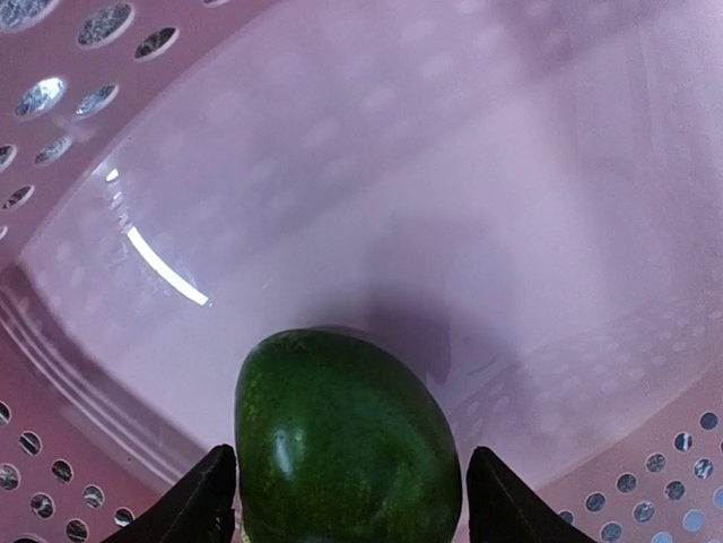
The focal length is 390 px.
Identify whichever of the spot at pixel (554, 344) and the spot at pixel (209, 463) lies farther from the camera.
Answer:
The spot at pixel (554, 344).
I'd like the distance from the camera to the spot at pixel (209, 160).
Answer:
8.0 centimeters.
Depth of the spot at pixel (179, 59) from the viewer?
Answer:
6.4 centimeters.
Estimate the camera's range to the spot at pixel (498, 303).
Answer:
9.8 centimeters.
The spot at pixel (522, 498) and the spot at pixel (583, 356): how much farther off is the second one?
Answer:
4.1 centimeters.
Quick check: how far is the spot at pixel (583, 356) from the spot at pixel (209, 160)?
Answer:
12.1 centimeters.
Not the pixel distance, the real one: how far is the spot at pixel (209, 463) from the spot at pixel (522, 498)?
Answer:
7.1 centimeters.
